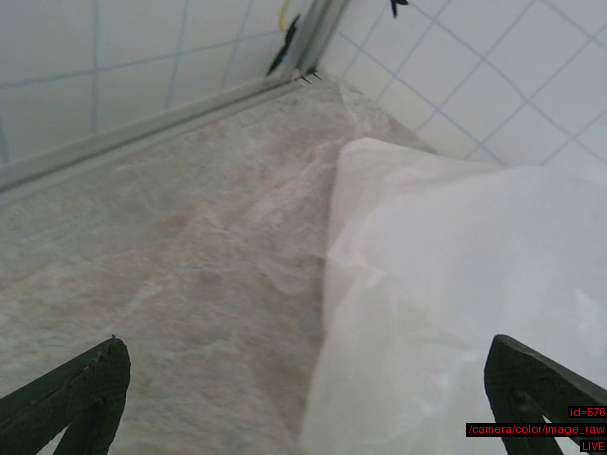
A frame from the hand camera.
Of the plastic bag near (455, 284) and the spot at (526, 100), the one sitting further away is the spot at (526, 100).
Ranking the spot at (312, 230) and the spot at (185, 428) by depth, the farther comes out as the spot at (312, 230).
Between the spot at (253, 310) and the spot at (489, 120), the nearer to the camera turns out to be the spot at (253, 310).
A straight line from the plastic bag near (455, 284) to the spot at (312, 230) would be 4.9 inches long.
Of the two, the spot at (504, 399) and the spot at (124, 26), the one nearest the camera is the spot at (504, 399).
